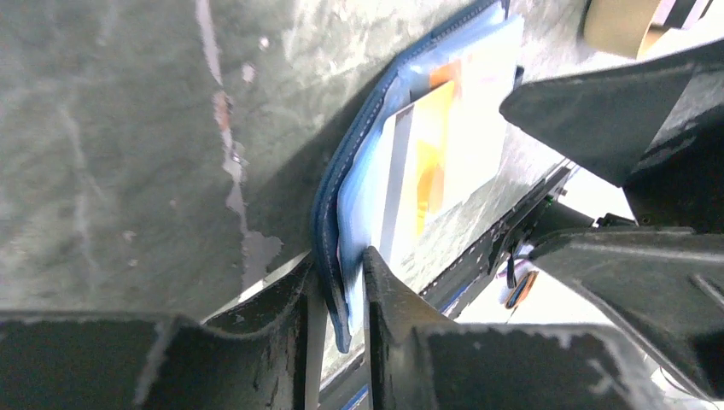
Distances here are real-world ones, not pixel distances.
- Work out how far the spot at (668,102) is from the spot at (431,133).
- About 0.083 m
- How far is the spot at (668,102) from me, looking through this camera?
- About 0.123 m
- Need depth of the spot at (141,207) from the camera.
- About 0.093 m
- Tell me if the spot at (431,133) is nearer to the camera than 0.3 m.
- Yes
- I'm checking: the spot at (542,107) further than 0.071 m from the camera?
- Yes
